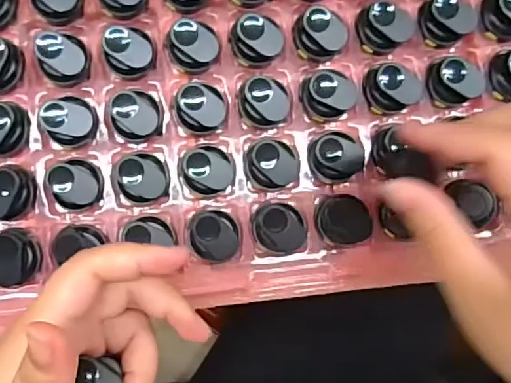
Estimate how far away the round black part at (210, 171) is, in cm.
28.6
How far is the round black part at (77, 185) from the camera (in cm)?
28.2
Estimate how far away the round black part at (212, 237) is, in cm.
28.6
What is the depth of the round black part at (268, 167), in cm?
29.0
